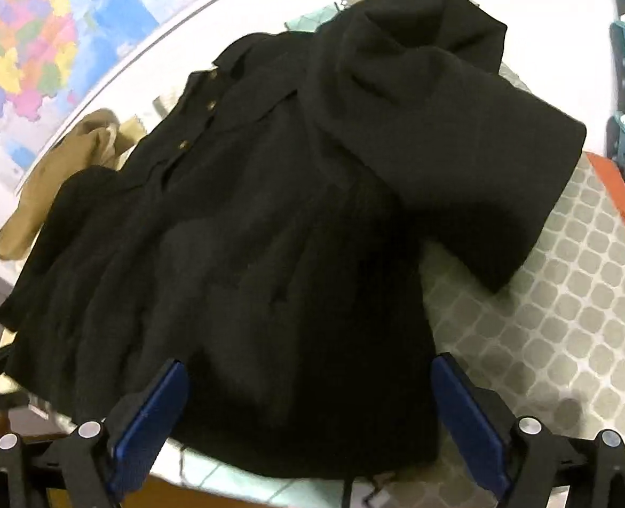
**Question:** Locate a patterned grey mat with one point.
**Answer:** 572,311

**Question:** Find the real distance, not the image one, between the tan garment at 54,178 and the spot at 449,261. Round it. Answer in a sentence.
**Answer:** Going straight from the tan garment at 54,178 to the spot at 449,261 covers 0.59 metres.

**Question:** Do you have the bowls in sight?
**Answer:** Nope

